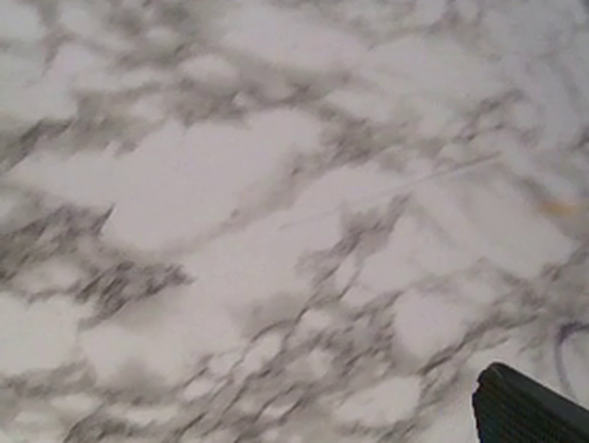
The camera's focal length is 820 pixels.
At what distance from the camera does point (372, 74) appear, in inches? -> 24.1 in
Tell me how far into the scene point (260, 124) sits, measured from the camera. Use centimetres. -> 52.2 cm
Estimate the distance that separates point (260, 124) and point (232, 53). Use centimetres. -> 5.3 cm
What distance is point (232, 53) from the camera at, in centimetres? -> 53.5 cm
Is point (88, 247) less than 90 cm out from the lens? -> yes
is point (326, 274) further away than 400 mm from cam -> yes
